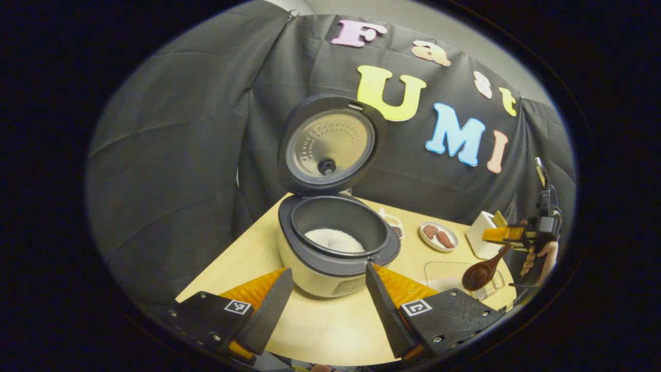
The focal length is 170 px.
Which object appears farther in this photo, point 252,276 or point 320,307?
point 252,276

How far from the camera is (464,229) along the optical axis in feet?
2.377

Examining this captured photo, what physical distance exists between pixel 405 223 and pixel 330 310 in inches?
22.66

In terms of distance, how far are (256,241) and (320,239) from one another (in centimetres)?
20.1

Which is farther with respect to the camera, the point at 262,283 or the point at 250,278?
the point at 250,278

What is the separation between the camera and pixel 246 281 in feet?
0.974

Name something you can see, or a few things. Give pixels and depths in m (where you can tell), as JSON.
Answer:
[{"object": "clear container", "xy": [444, 274]}, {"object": "rice cooker", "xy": [335, 258], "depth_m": 0.261}, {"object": "spoon", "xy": [479, 275]}]

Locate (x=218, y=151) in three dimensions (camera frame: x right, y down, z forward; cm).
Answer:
(-55.5, -21.8, 64.9)

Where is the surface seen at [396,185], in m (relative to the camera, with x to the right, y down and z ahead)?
(0.344, -0.031, 0.833)

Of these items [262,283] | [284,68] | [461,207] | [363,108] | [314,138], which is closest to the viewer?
[262,283]

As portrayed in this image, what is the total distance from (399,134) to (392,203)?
432 mm

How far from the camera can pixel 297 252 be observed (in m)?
0.259

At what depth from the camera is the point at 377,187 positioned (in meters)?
0.854

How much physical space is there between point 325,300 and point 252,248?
25.7 centimetres

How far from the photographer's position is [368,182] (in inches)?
33.43

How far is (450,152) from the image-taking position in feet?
2.311

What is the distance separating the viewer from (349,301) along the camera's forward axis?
30.3cm

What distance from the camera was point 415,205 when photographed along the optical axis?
0.863m
